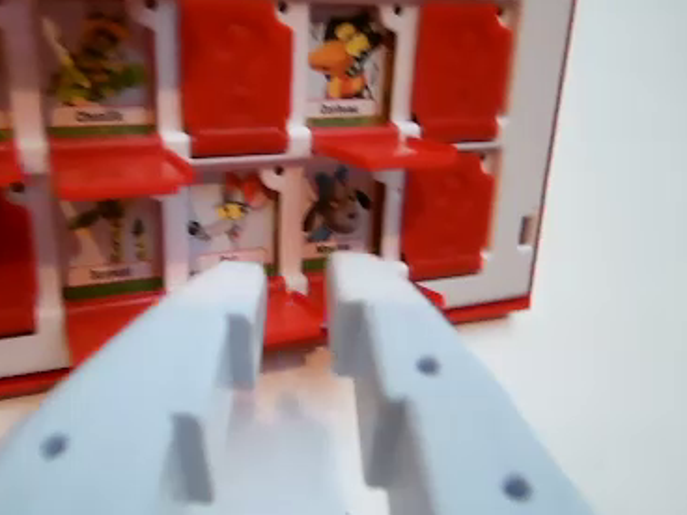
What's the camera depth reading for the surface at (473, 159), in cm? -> around 18.4 centimeters
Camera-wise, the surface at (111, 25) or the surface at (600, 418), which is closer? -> the surface at (111, 25)
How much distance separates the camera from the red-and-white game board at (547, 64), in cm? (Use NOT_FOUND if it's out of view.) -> around 18.1 centimeters
